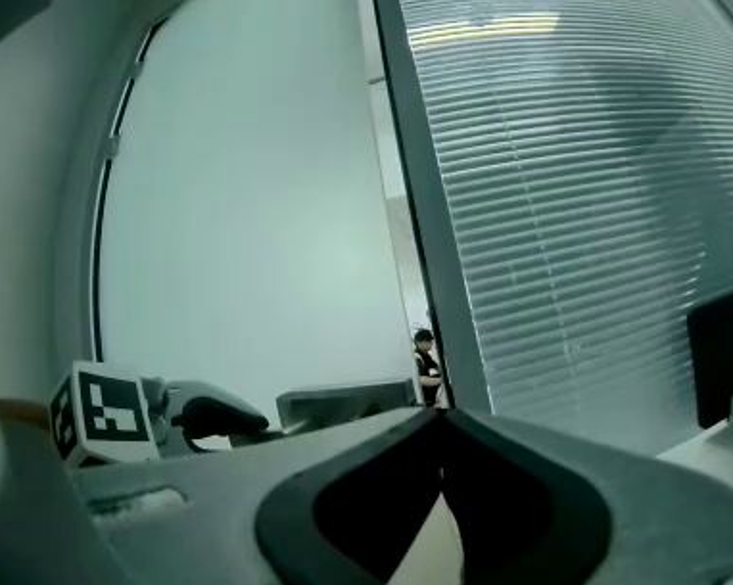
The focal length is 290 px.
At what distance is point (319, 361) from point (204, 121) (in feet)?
2.01

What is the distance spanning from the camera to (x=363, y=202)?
48.4cm

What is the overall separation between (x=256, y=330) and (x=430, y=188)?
0.39 meters

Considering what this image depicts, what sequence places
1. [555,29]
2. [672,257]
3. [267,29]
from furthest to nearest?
[267,29] → [555,29] → [672,257]

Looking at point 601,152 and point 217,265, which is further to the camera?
point 217,265

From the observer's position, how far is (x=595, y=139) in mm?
382

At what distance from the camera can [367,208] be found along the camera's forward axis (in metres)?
0.48

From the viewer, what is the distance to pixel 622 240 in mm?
367

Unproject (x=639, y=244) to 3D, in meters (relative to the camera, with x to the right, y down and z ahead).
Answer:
(0.476, -0.075, 0.356)

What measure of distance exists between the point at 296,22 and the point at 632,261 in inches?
37.08

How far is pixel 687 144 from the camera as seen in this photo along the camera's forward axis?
1.029 ft

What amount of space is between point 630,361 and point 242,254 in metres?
0.72

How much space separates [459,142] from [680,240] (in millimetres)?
474

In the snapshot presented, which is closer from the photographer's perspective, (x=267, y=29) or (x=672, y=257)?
(x=672, y=257)

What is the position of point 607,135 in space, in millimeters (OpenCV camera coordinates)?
(450, -302, 374)

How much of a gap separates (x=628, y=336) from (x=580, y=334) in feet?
0.31

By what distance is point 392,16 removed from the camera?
0.49 metres

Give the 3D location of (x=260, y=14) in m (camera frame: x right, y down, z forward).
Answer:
(-0.355, -0.753, 0.609)

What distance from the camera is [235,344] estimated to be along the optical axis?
542 millimetres

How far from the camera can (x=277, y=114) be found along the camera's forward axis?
54.7 cm

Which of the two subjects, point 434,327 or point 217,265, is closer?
point 434,327

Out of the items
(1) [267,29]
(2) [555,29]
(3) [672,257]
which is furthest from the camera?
(1) [267,29]

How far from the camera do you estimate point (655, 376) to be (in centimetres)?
33.9
